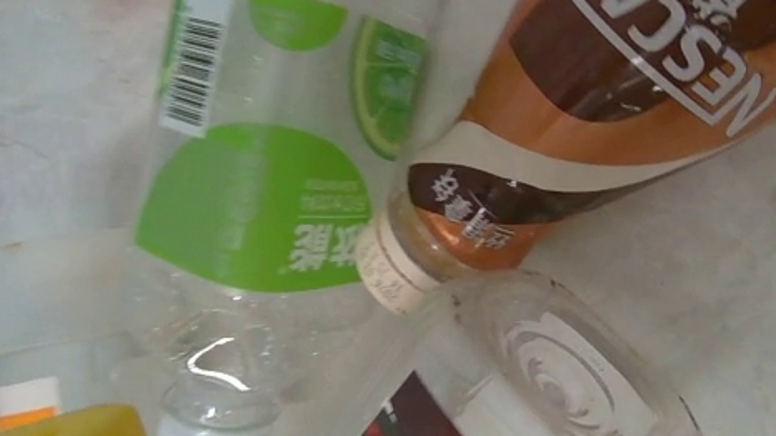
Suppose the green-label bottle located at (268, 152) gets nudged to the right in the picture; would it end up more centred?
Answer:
Yes.
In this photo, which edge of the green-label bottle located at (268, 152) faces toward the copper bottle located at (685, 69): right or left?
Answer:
Right.
